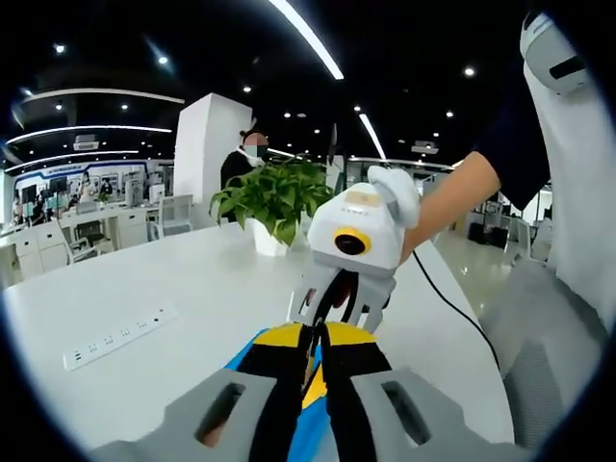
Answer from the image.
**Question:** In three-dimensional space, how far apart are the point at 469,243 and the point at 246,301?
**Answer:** 5.60 meters.

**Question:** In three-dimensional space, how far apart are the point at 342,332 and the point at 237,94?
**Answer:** 4.07 meters.

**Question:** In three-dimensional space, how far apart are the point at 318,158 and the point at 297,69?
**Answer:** 3.08 meters.

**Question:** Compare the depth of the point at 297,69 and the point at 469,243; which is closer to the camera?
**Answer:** The point at 297,69.

